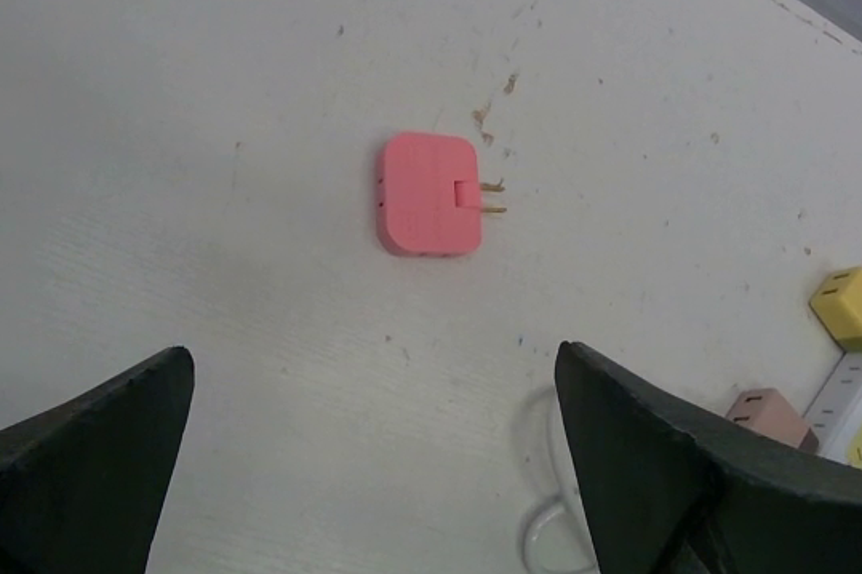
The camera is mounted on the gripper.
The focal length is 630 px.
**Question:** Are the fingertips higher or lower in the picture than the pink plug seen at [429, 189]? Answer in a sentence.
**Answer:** The fingertips are lower in the picture.

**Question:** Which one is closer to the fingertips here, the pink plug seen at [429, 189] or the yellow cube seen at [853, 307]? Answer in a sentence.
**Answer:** Of the pink plug seen at [429, 189] and the yellow cube seen at [853, 307], the one with less distance to the fingertips is the pink plug.

